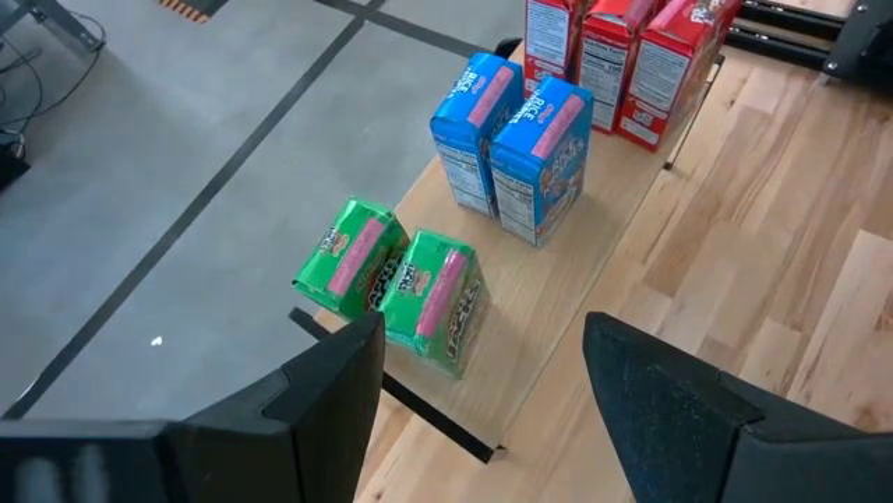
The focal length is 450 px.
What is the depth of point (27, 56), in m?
2.431
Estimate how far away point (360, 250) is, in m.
0.292
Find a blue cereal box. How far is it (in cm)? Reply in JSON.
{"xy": [540, 146], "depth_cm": 29.7}
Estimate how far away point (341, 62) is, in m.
2.000
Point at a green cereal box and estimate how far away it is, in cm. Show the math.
Position in the image: (345, 274)
Edge pixels: (325, 307), (391, 212)
Size in pixels = √((391 − 325)² + (307 − 212)²) = 116 px
Actual size ≈ 7.5 cm
Distance from the camera = focal length × actual size / size in pixels = 450 × 7.5 / 116 = 29.1 cm
